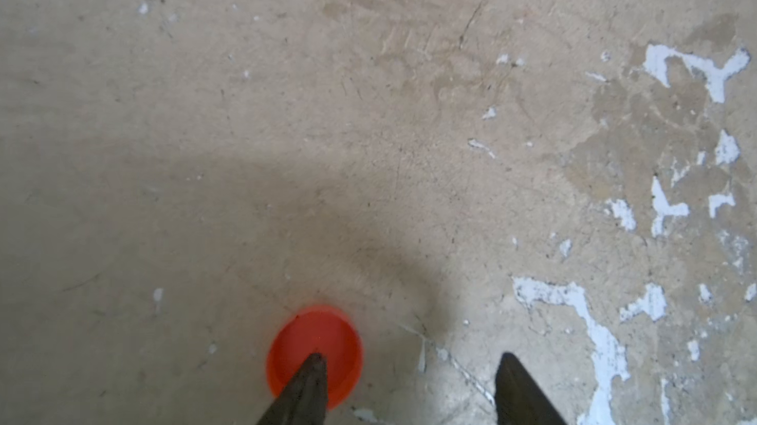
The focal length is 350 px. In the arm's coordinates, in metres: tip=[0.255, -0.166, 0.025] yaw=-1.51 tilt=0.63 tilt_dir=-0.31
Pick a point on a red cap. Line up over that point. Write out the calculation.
Red cap: pixel (315, 333)
Where the gripper would land: (402, 353)
Gap right in the picture ≈ -0.028 m
Gap up in the picture ≈ 0.009 m
Picture right, in the arm's axes = (cos(yaw), sin(yaw)) = (cos(-1.51), sin(-1.51)) = (0.061, -0.998)
Picture up, in the arm's axes = (-sin(yaw), cos(yaw)) = (0.998, 0.061)
Move = gap right · picture right + gap up · picture up = -0.028 · (0.061, -0.998) + 0.009 · (0.998, 0.061) = (0.007, 0.028) m
Target = tip + move = (0.255, -0.166) + (0.007, 0.028) = (0.262, -0.138) m
Length of the move = √(0.007² + 0.028²) = 0.029 m
Already lined up (within 0.02 m)? 0.029 ≥ 0.02, so no
